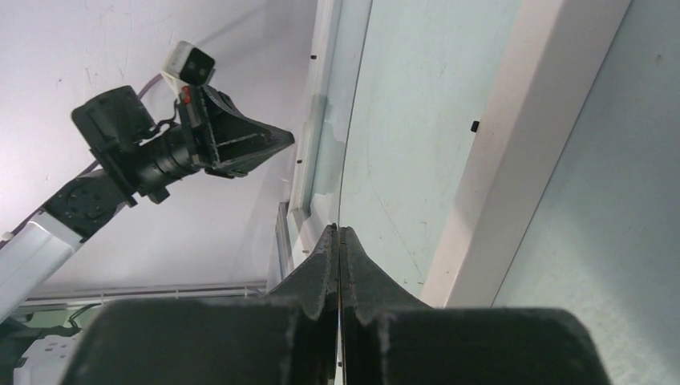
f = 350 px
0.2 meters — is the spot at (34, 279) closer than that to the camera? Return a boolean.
False

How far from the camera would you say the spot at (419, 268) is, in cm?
20.8

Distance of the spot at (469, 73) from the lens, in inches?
6.7

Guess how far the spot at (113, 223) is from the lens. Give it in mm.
682

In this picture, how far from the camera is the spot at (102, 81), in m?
0.506

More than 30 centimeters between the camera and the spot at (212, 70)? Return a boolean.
True

